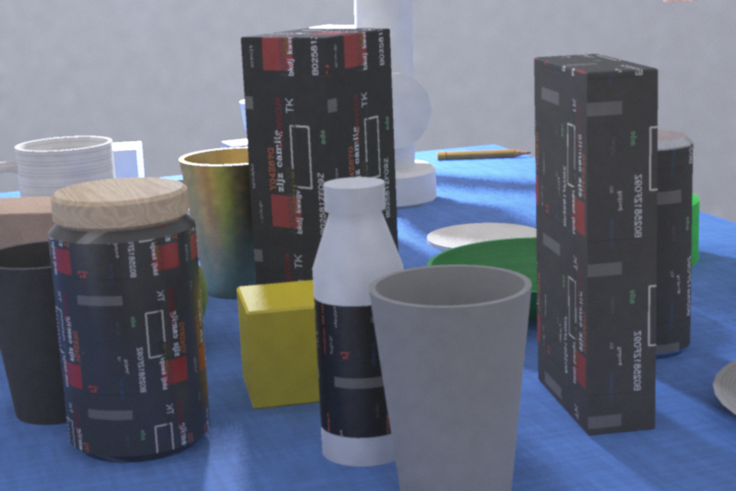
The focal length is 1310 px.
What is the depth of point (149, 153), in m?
4.02
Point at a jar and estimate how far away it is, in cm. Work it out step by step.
Location: (129, 317)
Edge pixels: (116, 178), (145, 461)
Span in pixels = √((145 − 116)² + (461 − 178)²) = 284 px
Real span ≈ 14.8 cm
Distance from the camera = focal length × real span ÷ span in pixels = 1310 × 14.8 ÷ 284 = 68.3 cm
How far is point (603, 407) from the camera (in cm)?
67.9
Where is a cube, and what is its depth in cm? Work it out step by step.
Location: (278, 344)
Edge pixels: (274, 284), (283, 406)
Span in pixels = √((283 − 274)² + (406 − 284)²) = 122 px
Real span ≈ 7.5 cm
Distance from the camera = focal length × real span ÷ span in pixels = 1310 × 7.5 ÷ 122 = 80.5 cm
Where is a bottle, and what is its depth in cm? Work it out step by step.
Location: (350, 322)
Edge pixels: (358, 177), (358, 466)
Span in pixels = 466 − 177 = 289 px
Real span ≈ 14.4 cm
Distance from the camera = focal length × real span ÷ span in pixels = 1310 × 14.4 ÷ 289 = 65.3 cm
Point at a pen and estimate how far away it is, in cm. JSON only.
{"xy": [480, 154], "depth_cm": 151.3}
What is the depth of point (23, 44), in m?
3.90
